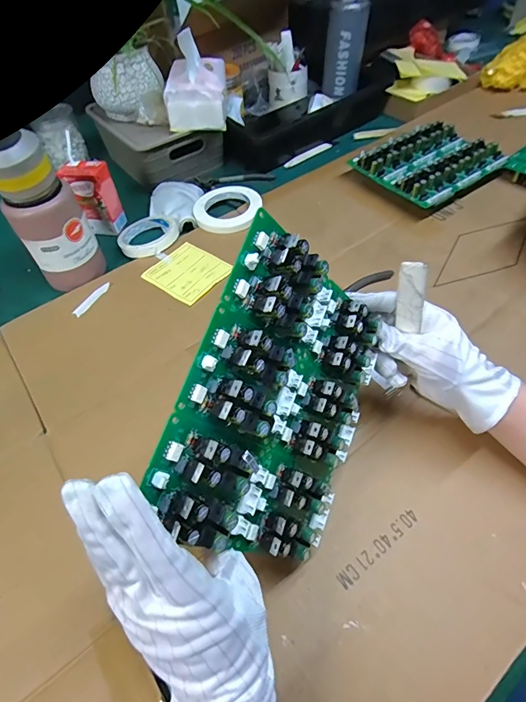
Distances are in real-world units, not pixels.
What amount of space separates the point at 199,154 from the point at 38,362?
47.8 cm

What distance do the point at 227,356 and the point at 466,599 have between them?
27.9 cm

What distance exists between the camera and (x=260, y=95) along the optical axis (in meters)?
0.860

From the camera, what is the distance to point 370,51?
1.018 m

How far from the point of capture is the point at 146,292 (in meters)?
0.560

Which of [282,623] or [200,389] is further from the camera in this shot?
[282,623]

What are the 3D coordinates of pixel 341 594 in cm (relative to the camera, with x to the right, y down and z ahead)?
(6.3, 19.7, 32.6)

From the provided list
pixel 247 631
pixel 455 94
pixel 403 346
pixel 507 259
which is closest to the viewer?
pixel 247 631

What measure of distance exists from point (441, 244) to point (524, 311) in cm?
14.9

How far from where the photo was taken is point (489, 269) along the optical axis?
1.763ft

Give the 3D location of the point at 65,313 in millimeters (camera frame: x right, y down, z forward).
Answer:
(-270, -52, 543)

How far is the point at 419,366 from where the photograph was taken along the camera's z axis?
0.346 metres

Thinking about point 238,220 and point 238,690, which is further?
point 238,220

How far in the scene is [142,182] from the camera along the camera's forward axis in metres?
0.744

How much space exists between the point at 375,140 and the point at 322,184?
22.2cm

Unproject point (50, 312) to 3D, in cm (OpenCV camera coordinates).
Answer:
(-29.3, -5.3, 54.6)

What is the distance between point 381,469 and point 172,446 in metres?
0.241

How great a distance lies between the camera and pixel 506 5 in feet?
3.879

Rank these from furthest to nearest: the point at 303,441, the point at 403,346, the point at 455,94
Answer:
the point at 455,94 → the point at 403,346 → the point at 303,441

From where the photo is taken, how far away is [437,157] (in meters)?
0.672

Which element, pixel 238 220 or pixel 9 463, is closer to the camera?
pixel 9 463

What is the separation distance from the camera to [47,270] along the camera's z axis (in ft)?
1.822

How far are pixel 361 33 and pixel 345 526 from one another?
2.853 feet
